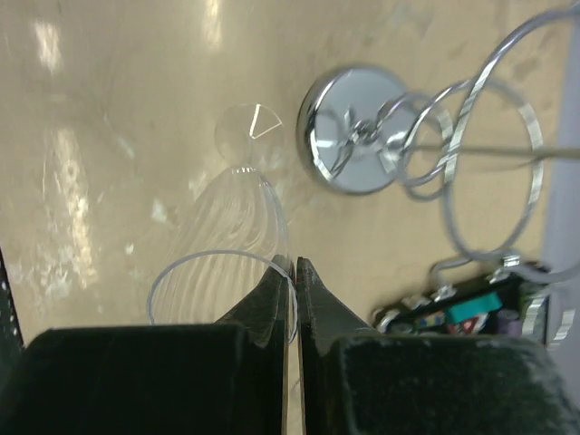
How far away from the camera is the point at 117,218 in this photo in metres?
0.352

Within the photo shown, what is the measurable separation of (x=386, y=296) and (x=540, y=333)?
0.267 meters

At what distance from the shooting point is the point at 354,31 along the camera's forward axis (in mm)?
390

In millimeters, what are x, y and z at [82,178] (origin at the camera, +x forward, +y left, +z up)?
(334, 202, 42)

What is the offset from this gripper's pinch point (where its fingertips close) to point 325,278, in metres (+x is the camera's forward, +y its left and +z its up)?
(0.296, -0.037, -0.051)

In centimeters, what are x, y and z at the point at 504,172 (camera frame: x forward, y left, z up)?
(50.5, -29.6, 7.2)

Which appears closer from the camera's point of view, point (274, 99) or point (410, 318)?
point (274, 99)

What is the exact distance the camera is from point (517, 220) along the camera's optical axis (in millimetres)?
534

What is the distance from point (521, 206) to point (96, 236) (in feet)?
1.860

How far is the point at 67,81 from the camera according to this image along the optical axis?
313 mm

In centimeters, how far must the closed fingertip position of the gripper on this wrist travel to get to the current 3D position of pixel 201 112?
26.1

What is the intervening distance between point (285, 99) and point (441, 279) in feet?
1.042

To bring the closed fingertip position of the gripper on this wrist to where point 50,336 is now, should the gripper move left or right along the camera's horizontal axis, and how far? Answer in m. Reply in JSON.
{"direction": "left", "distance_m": 0.022}

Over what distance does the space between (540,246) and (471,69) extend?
1.012 ft

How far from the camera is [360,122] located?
0.394m

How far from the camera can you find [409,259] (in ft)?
1.582

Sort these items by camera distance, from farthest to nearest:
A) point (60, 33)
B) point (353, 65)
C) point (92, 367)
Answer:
point (353, 65) → point (60, 33) → point (92, 367)

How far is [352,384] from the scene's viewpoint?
3.2cm

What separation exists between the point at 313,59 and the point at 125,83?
19.0cm

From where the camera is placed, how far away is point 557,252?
1.894 ft

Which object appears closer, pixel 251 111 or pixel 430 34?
pixel 251 111

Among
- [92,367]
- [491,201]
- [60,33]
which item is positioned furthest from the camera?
[491,201]

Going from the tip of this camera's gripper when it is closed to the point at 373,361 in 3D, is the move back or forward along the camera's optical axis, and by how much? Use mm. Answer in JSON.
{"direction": "back", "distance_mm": 118}

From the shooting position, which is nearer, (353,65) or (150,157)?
(150,157)

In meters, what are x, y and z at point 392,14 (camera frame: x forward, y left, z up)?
(0.400, -0.108, 0.236)

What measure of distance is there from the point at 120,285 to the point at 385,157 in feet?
1.056

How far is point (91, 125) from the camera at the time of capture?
1.072 ft
